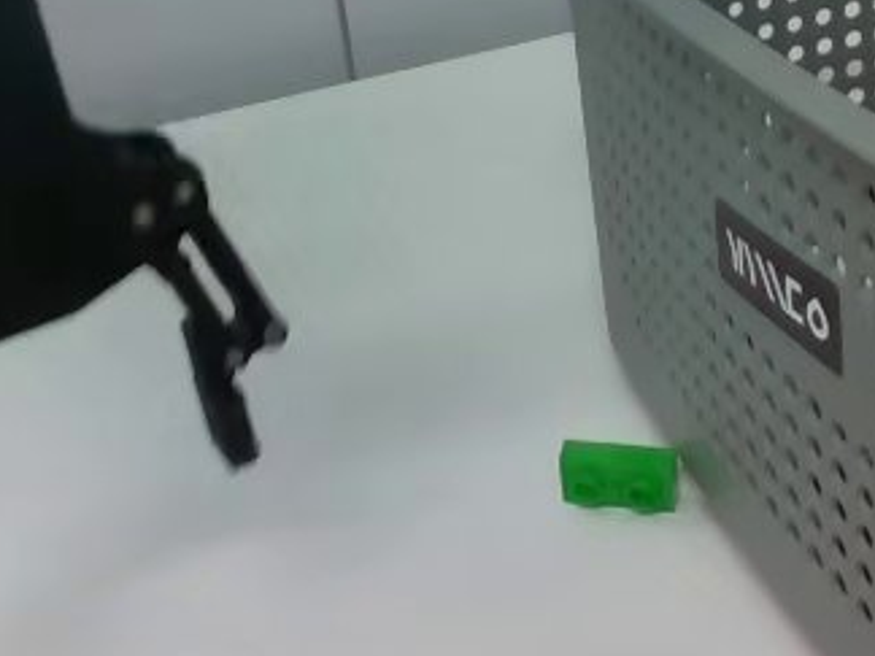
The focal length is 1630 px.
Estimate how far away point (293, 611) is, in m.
0.444
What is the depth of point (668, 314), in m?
0.439
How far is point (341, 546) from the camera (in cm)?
46.4
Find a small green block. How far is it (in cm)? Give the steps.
Pixel: (630, 476)
Endpoints: (561, 472), (677, 481)
Apparent size = √((677 - 561)² + (481 - 472)²) = 116 px
True size ≈ 3.1 cm
Depth = focal length × true size / apparent size = 1630 × 3.1 / 116 = 43.6 cm
